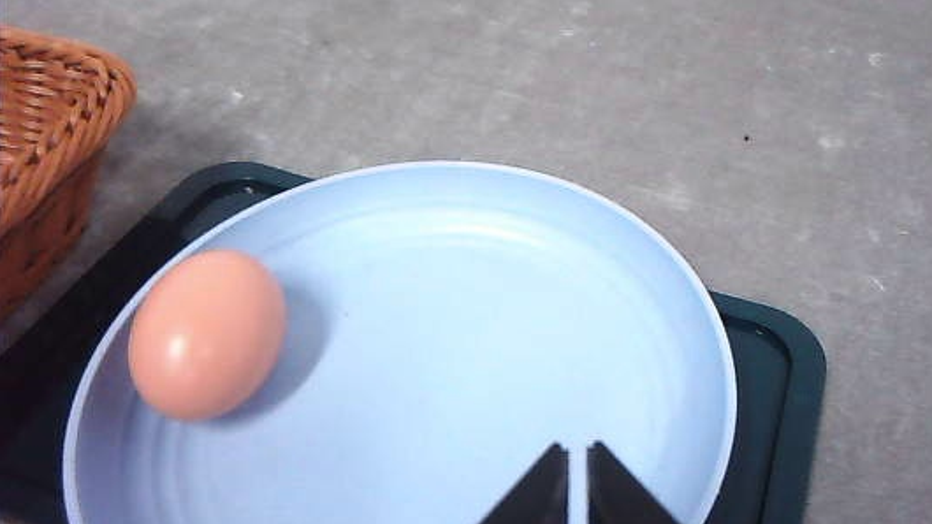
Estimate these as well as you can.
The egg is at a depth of 9 inches.
